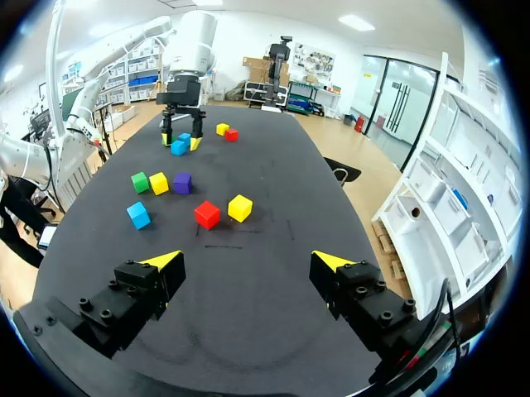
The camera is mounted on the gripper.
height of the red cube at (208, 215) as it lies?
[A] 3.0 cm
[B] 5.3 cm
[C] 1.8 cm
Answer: A
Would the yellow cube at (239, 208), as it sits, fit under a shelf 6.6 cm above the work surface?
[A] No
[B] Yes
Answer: B
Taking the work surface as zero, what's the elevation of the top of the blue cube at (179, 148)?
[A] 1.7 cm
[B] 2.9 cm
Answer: B
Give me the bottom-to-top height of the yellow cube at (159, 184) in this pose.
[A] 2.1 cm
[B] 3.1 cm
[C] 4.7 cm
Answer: B
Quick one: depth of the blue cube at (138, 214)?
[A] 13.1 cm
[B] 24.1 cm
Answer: B
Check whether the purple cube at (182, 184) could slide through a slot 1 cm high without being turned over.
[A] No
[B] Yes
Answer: A
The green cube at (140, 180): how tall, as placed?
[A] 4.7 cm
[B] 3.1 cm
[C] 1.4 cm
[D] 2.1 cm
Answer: B
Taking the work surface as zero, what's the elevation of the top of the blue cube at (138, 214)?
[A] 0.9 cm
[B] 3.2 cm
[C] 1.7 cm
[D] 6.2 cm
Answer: B
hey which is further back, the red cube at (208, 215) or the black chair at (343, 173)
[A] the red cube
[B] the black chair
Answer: B
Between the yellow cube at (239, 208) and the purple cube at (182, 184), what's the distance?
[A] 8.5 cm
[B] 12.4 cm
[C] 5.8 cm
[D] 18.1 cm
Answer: B
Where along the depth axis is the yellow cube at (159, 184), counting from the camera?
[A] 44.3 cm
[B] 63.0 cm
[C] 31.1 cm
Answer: C
